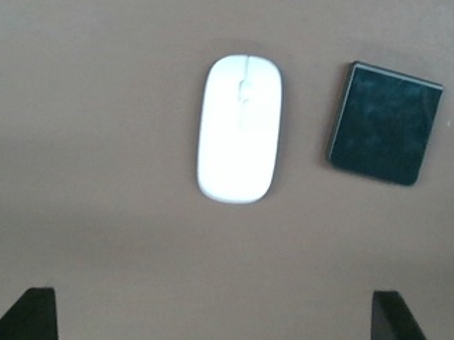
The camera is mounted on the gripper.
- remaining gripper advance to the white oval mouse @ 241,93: 23.3 centimeters
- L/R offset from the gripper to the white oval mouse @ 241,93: Right 0.5 centimeters
